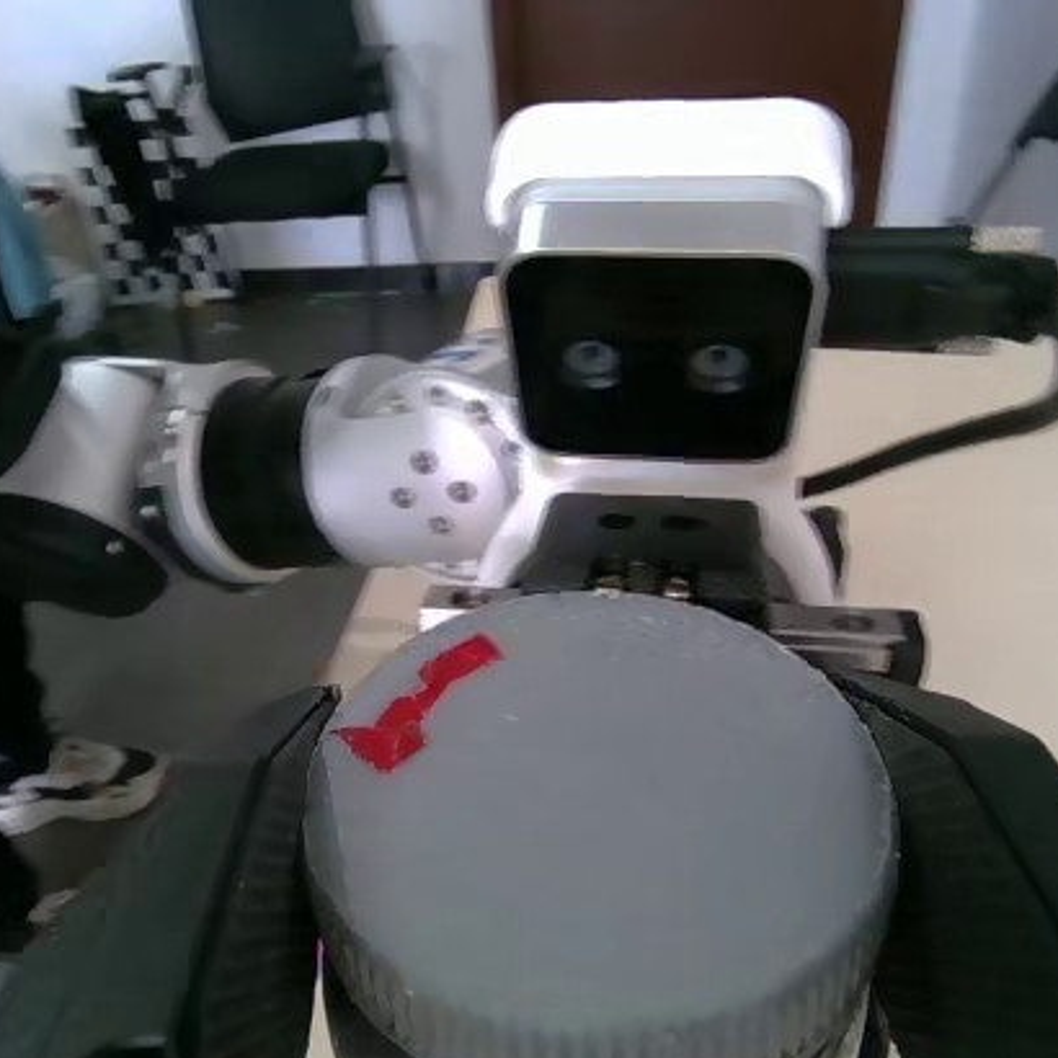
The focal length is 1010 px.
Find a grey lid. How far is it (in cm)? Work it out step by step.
Pixel: (607, 904)
Edge pixels: (308, 854), (894, 854)
Size in the image = 894 − 308 = 586 px
True size ≈ 4.5 cm
Distance from the camera = focal length × true size ÷ size in the image = 1010 × 4.5 ÷ 586 = 7.8 cm
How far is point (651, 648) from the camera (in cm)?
9.3
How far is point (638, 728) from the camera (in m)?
0.085
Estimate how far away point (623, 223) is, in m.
0.129
